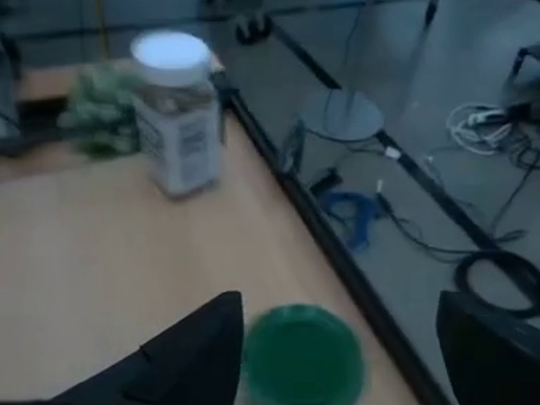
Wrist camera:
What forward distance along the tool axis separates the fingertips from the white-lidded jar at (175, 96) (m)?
0.190 m
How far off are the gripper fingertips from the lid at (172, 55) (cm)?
21.7 cm
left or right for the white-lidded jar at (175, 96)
Left
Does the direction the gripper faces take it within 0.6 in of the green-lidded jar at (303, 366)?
No
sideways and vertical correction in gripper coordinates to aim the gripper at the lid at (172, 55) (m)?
Left: 0.084 m, then up: 0.058 m
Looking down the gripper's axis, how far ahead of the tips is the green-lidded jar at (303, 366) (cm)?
2.5 cm
